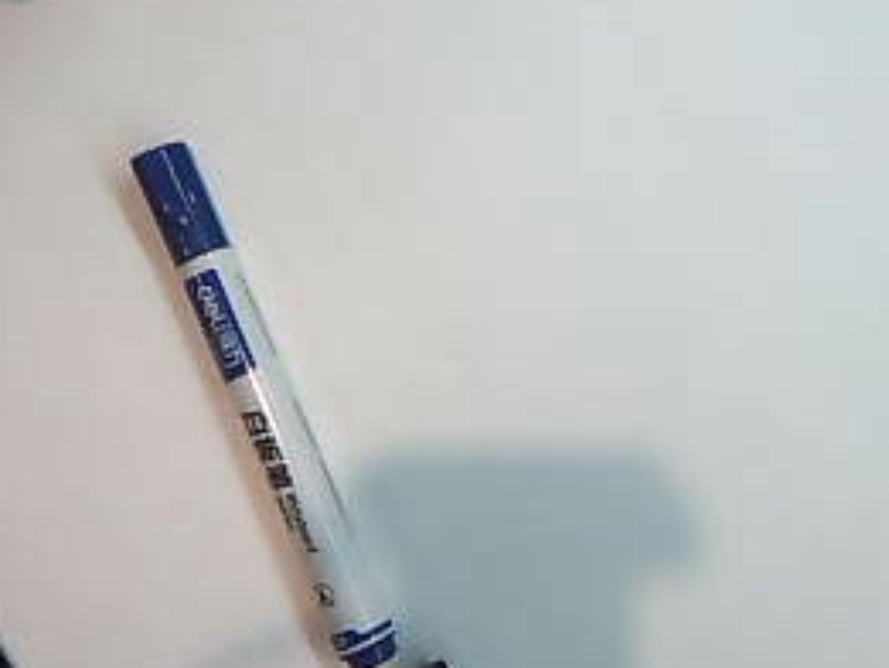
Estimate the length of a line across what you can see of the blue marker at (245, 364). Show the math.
Real size ~ 14.2 cm
Edge pixels: (153, 152), (375, 665)
Size in the image = sqrt((375 - 153)**2 + (665 - 152)**2) = 559 px
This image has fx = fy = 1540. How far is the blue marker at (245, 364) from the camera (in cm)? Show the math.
Distance from the camera = focal length * real size / size in the image = 1540 * 14.2 / 559 = 39.1 cm
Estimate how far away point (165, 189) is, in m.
0.401
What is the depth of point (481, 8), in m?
0.440
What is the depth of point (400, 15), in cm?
43.5
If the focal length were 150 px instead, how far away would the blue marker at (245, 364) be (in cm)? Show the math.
Distance from the camera = focal length * real size / size in the image = 150 * 14.2 / 559 = 3.8 cm
